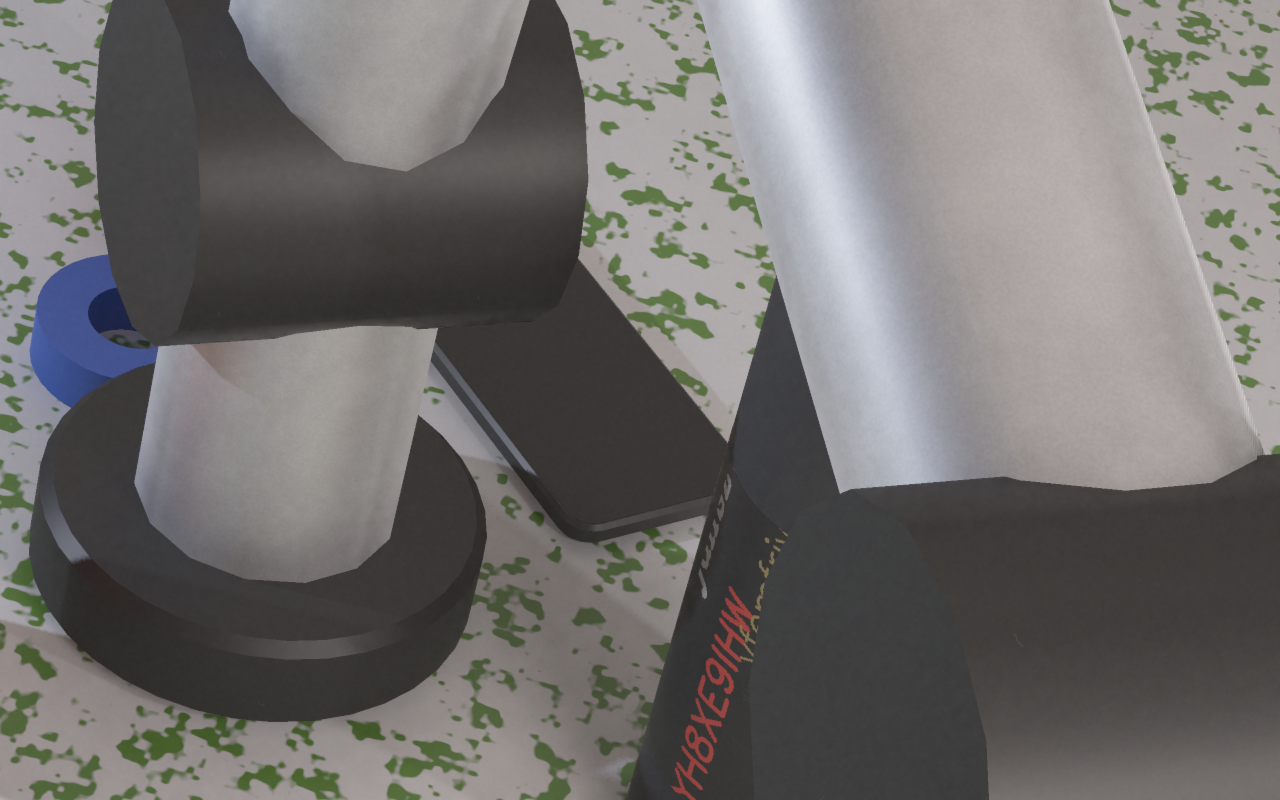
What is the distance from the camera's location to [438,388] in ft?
5.146

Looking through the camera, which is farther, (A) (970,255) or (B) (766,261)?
(B) (766,261)

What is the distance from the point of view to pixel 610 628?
149.5 cm

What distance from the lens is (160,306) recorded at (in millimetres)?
1345

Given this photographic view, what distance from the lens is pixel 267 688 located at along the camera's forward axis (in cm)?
141.6

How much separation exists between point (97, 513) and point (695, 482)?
0.714 ft

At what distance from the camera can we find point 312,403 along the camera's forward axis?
4.533 ft

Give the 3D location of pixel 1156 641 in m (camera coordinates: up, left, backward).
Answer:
(-0.044, -0.095, -0.849)

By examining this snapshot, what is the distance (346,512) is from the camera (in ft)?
4.654

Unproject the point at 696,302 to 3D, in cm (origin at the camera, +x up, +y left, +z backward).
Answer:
(3.4, -2.0, -163.3)

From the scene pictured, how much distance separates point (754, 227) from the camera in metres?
1.673

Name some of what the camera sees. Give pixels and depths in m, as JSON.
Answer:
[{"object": "phone", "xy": [586, 415], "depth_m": 1.561}]

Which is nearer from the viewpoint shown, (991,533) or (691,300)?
(991,533)

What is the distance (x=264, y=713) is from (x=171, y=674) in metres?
0.031

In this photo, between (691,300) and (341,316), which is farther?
(691,300)

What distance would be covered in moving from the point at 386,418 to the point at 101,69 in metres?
0.135

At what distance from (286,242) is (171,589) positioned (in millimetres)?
148

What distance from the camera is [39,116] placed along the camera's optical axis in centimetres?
163.7
